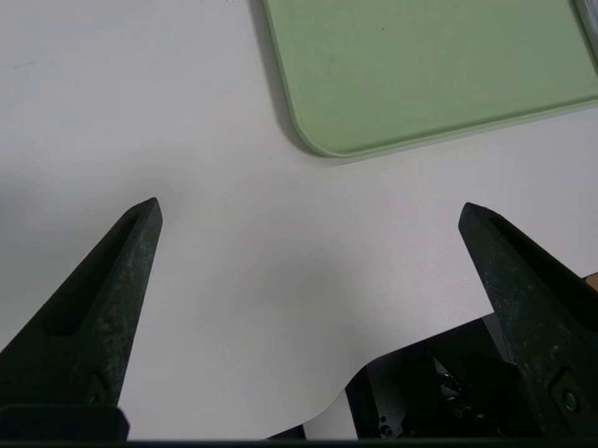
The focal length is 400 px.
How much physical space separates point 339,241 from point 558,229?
0.198 metres

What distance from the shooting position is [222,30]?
0.257 m

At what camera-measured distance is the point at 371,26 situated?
0.289m

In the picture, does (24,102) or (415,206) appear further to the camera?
(415,206)

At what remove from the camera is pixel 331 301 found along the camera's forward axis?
0.276m

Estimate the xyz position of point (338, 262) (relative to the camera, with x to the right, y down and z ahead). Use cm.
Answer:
(2.7, 2.6, 27.9)

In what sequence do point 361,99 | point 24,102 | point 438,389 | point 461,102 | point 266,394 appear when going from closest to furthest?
1. point 24,102
2. point 266,394
3. point 361,99
4. point 461,102
5. point 438,389

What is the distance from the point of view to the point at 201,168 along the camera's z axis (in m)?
0.250

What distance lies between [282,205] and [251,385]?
0.389 feet

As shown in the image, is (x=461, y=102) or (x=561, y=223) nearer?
(x=461, y=102)

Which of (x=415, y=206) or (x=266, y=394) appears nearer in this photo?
(x=266, y=394)

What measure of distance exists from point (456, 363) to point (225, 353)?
252mm

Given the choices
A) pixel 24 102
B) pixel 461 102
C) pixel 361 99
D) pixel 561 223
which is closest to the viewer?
pixel 24 102

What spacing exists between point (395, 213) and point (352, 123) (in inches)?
2.79

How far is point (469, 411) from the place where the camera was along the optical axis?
1.331ft

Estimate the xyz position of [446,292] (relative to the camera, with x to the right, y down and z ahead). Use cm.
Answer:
(11.0, 5.2, 30.6)

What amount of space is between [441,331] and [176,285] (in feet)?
0.645

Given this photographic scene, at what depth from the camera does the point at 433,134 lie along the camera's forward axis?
30.3 cm

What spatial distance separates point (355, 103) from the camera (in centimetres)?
28.3

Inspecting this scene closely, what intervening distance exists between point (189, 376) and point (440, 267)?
19.4 cm

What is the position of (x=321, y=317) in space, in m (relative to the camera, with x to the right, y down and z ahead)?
(0.015, 0.064, 0.273)

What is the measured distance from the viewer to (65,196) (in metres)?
0.225

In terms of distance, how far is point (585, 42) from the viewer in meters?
0.354
